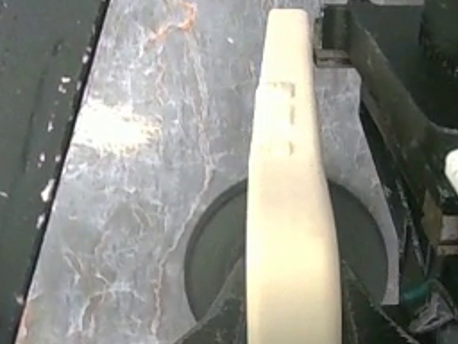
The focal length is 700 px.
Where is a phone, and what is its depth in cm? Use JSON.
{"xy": [292, 219], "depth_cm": 10.1}
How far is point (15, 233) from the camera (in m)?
0.371
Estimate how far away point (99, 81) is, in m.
0.361
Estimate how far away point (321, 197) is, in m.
0.109
